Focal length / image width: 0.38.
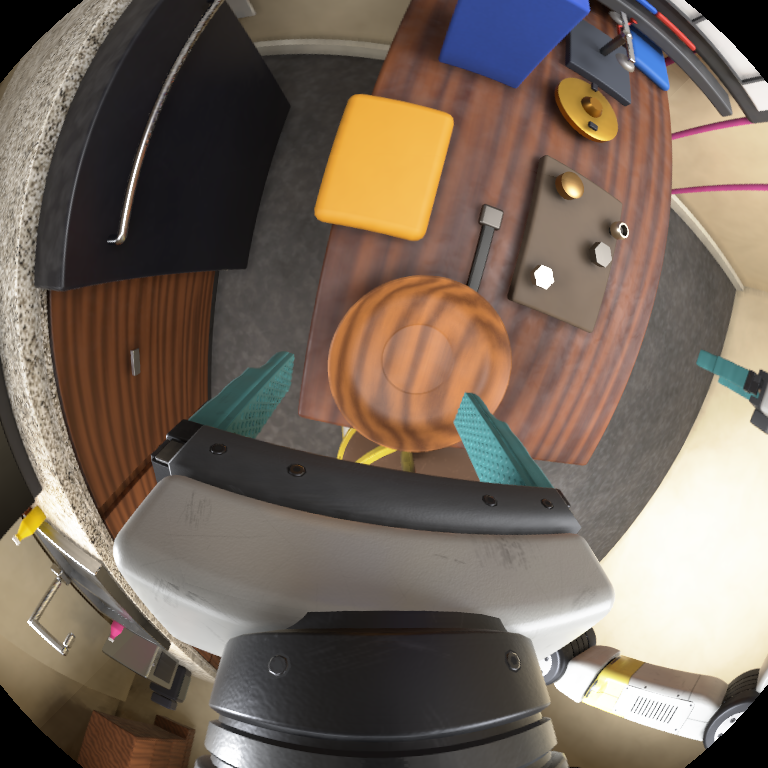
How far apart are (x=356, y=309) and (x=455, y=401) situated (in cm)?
21.7

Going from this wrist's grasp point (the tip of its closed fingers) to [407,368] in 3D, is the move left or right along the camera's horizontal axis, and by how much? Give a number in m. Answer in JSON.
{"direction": "right", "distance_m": 0.041}

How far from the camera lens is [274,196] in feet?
3.200

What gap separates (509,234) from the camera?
1.260 ft

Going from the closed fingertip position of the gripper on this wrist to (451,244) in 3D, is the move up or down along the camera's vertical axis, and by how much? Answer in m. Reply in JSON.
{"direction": "up", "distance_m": 0.209}

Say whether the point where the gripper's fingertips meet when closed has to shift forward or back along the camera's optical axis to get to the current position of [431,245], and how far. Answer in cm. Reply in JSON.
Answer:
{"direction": "forward", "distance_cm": 20.7}

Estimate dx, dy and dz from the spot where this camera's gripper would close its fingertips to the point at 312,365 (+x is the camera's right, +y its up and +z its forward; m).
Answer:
(-0.110, 0.033, 0.272)

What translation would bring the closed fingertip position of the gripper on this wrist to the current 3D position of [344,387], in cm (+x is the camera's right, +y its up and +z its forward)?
(-5.4, -0.1, 24.0)

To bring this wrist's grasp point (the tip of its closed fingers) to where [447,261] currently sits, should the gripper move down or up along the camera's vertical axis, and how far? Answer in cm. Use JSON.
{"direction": "up", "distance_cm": 18.5}

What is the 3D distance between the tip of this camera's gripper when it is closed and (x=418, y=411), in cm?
29.5

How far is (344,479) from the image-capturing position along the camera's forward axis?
0.221 feet

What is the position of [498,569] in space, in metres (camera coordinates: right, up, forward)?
(0.023, -0.038, 0.048)

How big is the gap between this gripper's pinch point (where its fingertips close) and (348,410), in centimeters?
24.6

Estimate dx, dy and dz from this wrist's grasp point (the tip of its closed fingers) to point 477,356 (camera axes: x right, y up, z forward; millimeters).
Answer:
(148, 46, 250)

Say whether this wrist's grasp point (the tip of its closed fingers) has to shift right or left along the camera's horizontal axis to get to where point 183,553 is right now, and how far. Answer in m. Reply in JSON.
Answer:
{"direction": "left", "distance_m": 0.029}

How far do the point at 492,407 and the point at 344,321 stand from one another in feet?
0.818

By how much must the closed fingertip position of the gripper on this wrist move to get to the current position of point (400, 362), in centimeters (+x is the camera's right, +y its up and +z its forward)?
(2.9, 3.7, 26.6)

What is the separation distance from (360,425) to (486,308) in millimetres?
245

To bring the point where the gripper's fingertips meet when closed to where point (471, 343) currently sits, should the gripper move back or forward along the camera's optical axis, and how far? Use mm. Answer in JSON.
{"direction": "forward", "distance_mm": 245}

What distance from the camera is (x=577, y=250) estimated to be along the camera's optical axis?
36.6 centimetres
